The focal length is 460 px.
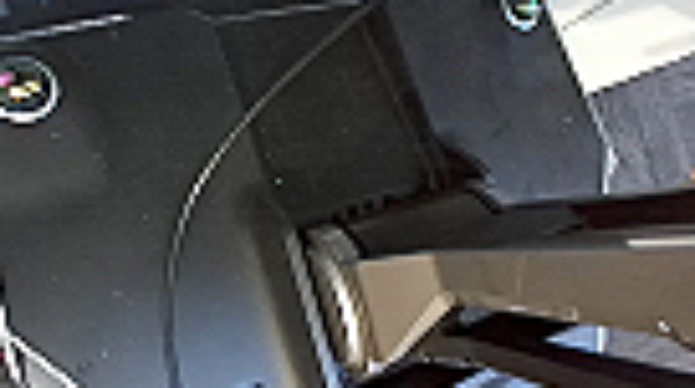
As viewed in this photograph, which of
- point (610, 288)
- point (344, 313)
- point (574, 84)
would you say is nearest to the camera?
point (610, 288)

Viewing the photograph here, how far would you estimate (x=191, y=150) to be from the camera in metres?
0.412

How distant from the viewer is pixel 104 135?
0.389 metres

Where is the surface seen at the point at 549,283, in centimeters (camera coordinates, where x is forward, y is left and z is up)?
(19.0, -8.2, -3.7)

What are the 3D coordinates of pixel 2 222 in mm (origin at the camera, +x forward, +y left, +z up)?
(345, 273, -22)

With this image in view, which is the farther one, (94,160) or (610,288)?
(94,160)

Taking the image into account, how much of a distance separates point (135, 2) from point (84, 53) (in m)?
0.341

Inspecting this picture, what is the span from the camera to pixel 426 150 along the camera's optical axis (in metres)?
0.517

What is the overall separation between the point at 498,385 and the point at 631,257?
0.327 m

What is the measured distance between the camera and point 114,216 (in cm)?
37.4

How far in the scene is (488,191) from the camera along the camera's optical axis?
1.359 feet

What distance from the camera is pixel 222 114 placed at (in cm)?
43.1

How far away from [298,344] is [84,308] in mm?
176

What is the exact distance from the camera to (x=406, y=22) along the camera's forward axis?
1.757 ft

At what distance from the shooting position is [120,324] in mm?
354

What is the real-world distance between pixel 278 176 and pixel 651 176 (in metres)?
0.905

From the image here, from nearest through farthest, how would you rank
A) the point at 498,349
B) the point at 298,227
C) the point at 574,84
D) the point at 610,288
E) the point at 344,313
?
the point at 610,288, the point at 498,349, the point at 344,313, the point at 298,227, the point at 574,84

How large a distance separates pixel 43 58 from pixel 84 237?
16.1 centimetres

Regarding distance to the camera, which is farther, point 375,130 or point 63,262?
point 375,130

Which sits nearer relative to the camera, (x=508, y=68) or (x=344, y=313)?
(x=344, y=313)

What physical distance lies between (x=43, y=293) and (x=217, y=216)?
5.84 inches

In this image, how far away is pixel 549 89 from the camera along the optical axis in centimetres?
58.0

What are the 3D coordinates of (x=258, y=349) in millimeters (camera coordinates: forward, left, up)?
(380, 76, -133)
